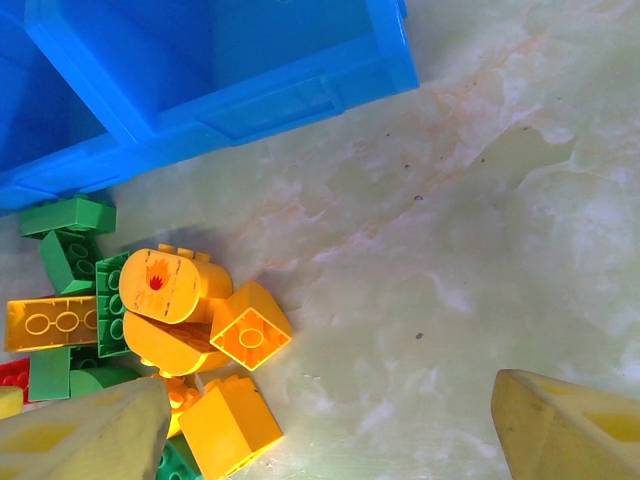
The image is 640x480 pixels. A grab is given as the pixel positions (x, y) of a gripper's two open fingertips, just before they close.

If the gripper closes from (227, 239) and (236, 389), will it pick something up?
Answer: No

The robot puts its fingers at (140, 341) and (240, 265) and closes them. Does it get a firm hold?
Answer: Yes

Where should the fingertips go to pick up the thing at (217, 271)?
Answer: [[202, 386], [216, 239]]

